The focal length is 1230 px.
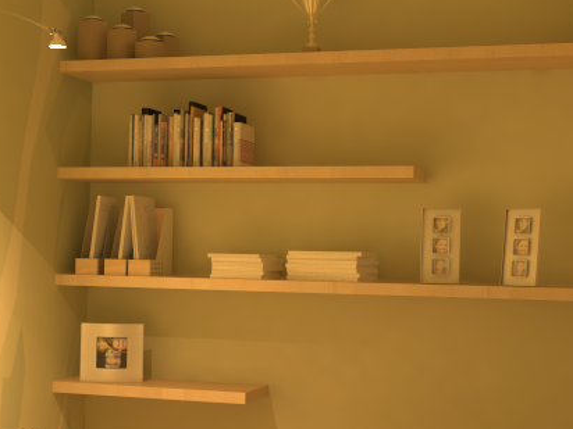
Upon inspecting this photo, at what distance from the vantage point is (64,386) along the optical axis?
14.9ft

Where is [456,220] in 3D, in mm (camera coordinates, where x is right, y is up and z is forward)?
(587, -20, 4331)

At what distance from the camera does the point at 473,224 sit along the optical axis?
446 cm

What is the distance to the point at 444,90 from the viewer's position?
14.8ft

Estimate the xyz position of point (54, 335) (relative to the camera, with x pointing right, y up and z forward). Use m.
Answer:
(-0.86, -0.45, 4.55)

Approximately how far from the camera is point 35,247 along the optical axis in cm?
439

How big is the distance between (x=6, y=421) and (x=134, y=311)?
779 millimetres

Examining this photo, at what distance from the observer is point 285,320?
182 inches

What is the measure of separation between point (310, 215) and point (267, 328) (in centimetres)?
45

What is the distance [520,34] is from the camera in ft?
14.6

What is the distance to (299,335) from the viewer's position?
4611mm

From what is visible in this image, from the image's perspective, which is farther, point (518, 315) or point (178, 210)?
point (178, 210)

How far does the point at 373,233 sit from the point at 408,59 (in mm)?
684

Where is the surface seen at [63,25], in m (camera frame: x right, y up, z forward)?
(-0.84, 0.71, 4.60)

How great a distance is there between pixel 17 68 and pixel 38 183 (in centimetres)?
43

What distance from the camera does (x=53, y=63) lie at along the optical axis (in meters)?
4.53

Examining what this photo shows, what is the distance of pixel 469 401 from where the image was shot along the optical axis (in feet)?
14.6

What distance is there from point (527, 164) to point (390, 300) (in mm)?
688

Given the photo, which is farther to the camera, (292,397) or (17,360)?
(292,397)

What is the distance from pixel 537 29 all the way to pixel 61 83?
5.71 feet

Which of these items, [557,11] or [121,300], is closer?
[557,11]
